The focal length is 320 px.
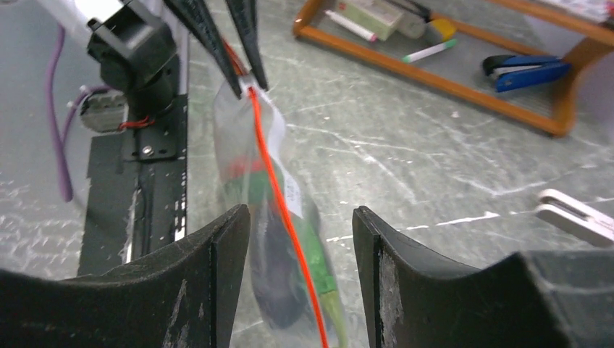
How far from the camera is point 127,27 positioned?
341 mm

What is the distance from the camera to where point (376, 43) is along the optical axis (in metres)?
0.568

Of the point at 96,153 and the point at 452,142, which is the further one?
the point at 452,142

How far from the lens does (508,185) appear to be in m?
0.476

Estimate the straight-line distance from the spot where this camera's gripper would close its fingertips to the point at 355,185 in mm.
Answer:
306

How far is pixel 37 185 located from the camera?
396 mm

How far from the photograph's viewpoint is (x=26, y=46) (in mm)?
497

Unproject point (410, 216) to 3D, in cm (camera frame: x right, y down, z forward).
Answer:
(13.5, 6.1, 43.5)

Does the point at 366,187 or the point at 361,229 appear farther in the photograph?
the point at 366,187

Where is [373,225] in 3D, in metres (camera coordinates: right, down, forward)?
(0.022, 0.019, 0.112)

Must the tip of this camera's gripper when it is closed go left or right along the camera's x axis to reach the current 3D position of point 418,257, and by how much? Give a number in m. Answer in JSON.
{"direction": "right", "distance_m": 0.033}

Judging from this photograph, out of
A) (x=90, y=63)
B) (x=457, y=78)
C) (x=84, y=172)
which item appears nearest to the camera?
(x=84, y=172)

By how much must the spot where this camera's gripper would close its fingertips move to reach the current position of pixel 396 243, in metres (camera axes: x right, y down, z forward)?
(0.031, 0.003, -0.055)

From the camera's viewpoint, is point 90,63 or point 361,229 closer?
point 361,229

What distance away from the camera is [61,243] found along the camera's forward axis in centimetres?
36.7

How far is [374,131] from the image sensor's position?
0.495m

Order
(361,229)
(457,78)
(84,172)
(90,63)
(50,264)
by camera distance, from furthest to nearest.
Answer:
(457,78) > (90,63) > (84,172) > (50,264) > (361,229)

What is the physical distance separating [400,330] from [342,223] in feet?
1.139

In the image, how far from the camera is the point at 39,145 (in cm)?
42.1

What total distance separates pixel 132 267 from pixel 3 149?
0.499 metres

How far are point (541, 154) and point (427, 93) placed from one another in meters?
0.209

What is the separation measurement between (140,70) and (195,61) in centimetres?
18.2

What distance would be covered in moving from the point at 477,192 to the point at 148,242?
45.6 cm

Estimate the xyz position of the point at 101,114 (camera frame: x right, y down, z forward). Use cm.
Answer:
(-30.4, -8.3, 44.9)

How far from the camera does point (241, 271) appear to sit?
136 mm

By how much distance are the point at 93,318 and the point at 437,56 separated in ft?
2.078

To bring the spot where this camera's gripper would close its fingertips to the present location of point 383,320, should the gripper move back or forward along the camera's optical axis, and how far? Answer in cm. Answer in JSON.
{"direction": "back", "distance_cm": 6.0}
